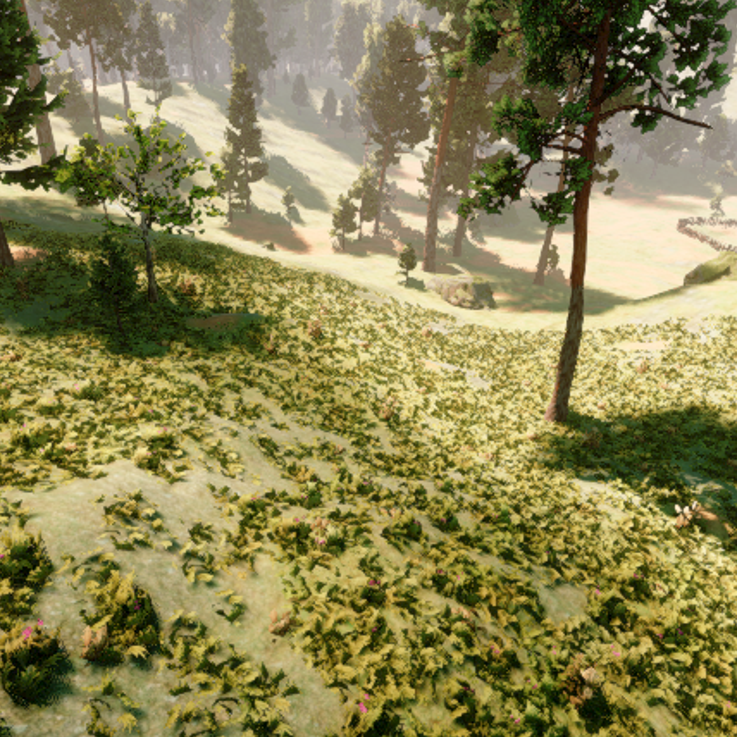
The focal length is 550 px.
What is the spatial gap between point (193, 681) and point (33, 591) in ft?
7.02

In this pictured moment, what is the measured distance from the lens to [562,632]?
9614 mm

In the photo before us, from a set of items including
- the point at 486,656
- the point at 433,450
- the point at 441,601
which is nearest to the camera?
the point at 486,656

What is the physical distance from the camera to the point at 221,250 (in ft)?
122

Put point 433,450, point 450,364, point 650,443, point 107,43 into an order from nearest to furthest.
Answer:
1. point 433,450
2. point 650,443
3. point 450,364
4. point 107,43

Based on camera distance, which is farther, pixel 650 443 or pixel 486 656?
pixel 650 443

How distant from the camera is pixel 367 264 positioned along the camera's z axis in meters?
55.3

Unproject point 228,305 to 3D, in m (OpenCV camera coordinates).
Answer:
(-6.57, -2.96, 25.56)

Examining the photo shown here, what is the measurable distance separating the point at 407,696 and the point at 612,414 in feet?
60.4

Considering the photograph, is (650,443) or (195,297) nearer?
(650,443)

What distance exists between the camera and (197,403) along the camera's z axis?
49.5 ft

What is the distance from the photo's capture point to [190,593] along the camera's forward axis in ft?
25.7

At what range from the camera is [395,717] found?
22.4 ft

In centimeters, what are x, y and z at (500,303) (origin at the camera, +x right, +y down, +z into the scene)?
(1145, -568, 4809)

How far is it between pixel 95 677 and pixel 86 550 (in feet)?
6.61

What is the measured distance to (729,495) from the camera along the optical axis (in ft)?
54.1

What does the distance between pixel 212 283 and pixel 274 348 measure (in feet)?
26.3

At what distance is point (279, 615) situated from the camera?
8.18 metres

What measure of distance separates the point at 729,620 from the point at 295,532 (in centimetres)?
920

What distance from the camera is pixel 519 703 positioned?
7.84 meters

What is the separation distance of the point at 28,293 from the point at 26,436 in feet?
47.4

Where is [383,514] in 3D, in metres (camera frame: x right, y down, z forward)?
(0.29, 3.00, 11.49)

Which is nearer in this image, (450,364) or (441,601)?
(441,601)
